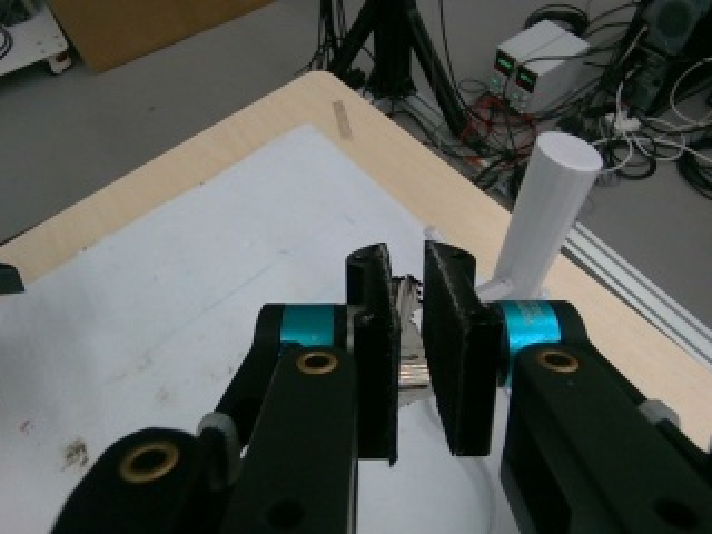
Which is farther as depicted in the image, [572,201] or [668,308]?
[668,308]

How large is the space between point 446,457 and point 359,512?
2.78 inches

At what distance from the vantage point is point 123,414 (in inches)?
14.73

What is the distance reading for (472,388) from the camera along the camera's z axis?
0.080 m

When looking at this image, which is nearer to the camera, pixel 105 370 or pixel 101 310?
pixel 105 370

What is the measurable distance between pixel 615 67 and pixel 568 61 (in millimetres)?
150

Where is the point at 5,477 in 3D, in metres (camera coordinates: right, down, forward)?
(-0.260, 0.156, 0.356)

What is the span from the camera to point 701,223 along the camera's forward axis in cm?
120.4

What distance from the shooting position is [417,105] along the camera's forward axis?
1472mm

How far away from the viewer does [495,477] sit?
32.7 centimetres

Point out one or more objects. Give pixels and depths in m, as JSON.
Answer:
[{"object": "white post", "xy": [550, 210], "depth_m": 0.155}]

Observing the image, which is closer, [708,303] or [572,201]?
[572,201]

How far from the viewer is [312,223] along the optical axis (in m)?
0.458

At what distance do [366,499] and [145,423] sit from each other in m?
0.177

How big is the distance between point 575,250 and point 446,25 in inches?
40.41

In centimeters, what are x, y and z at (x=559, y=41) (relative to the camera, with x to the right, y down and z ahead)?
(57.3, -63.6, 135.2)

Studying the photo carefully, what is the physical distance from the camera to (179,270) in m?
0.442

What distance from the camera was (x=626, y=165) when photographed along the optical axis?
131.0 centimetres
